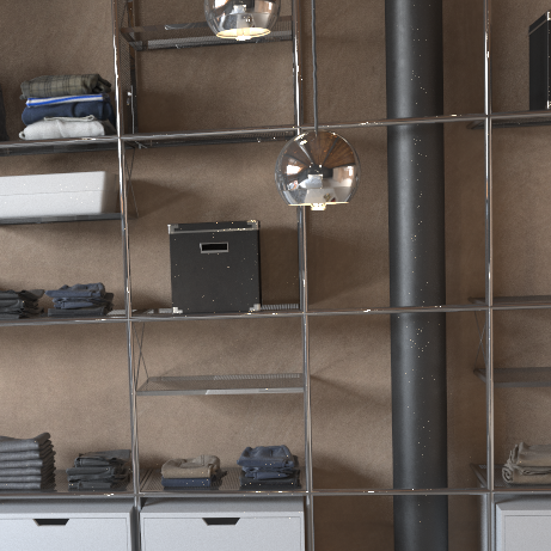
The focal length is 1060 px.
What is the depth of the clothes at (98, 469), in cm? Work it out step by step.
Edge pixels: (66, 473), (129, 468)
Physical size ≈ 22.1 cm
Size in the image = √((129 - 66)² + (473 - 468)²) = 63 px
Distance from the camera = focal length · physical size / size in the image = 1060 · 22.1 / 63 = 371.8 cm
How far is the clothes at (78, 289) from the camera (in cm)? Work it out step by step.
Edge pixels: (45, 291), (105, 289)
Physical size ≈ 20.4 cm
Size in the image = √((105 - 45)² + (291 - 289)²) = 60 px
Distance from the camera = focal length · physical size / size in the image = 1060 · 20.4 / 60 = 360.4 cm
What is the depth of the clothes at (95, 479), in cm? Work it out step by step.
Edge pixels: (68, 476), (130, 474)
Physical size ≈ 21.9 cm
Size in the image = √((130 - 68)² + (476 - 474)²) = 62 px
Distance from the camera = focal length · physical size / size in the image = 1060 · 21.9 / 62 = 374.4 cm
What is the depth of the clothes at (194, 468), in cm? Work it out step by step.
Edge pixels: (161, 468), (220, 466)
Physical size ≈ 20.1 cm
Size in the image = √((220 - 161)² + (468 - 466)²) = 59 px
Distance from the camera = focal length · physical size / size in the image = 1060 · 20.1 / 59 = 361.1 cm
